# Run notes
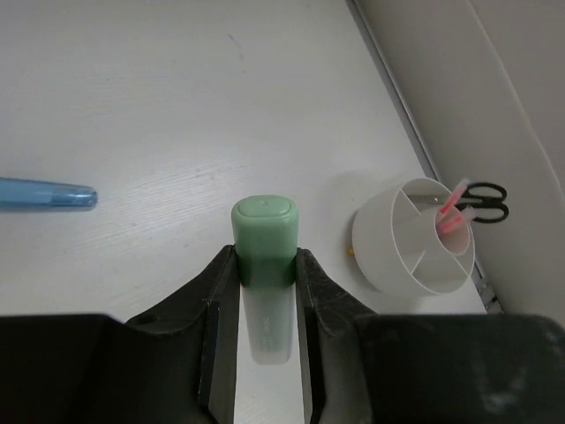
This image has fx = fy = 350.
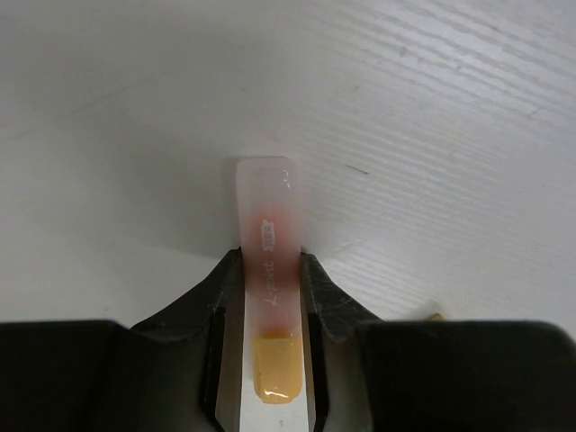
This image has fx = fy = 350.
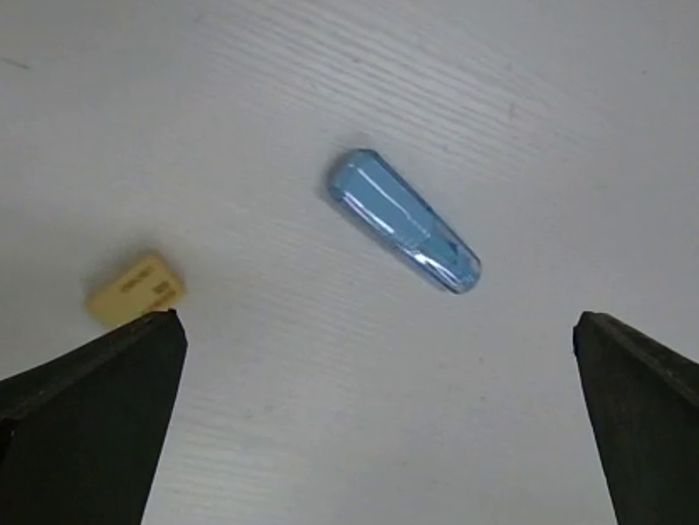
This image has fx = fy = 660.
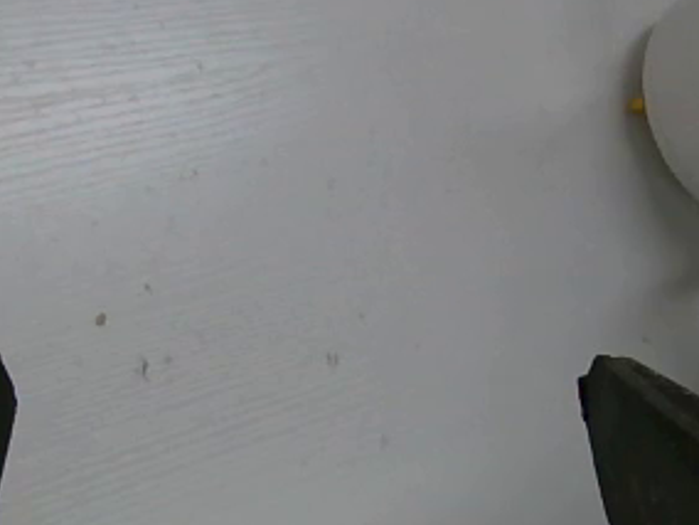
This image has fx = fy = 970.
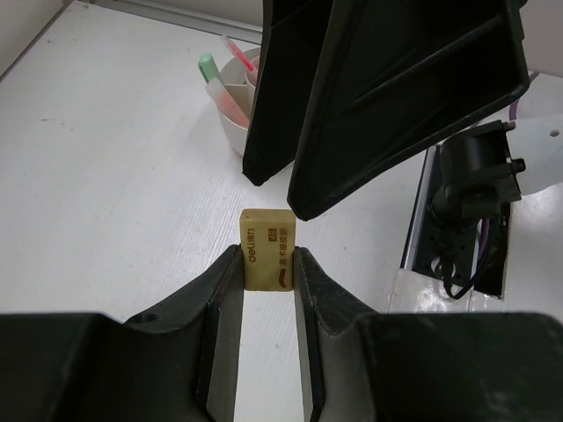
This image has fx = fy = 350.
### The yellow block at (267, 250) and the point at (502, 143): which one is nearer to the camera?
the yellow block at (267, 250)

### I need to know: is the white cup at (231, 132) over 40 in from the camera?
no

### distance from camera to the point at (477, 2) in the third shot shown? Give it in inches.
11.3 in

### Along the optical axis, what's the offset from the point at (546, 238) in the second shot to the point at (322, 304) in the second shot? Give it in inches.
-2.4 in

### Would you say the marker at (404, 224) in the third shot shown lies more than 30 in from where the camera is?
no

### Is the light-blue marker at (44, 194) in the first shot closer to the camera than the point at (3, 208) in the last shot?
yes

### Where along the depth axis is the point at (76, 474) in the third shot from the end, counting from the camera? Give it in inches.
4.2 in

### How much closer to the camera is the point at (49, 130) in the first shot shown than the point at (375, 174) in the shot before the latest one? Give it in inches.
5.5 in

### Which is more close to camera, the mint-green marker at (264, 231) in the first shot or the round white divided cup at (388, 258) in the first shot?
the mint-green marker

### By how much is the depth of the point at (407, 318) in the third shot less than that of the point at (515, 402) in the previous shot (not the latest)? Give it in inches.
7.2 in

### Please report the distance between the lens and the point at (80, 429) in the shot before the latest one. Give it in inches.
15.1 in

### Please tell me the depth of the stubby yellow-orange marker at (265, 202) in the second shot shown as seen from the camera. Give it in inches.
5.2 in

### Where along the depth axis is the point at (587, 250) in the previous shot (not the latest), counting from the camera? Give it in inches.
21.0 in

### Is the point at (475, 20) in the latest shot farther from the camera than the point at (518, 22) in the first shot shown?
no

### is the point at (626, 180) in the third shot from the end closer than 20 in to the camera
yes

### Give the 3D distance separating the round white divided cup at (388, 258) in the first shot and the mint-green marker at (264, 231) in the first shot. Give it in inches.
12.1 in

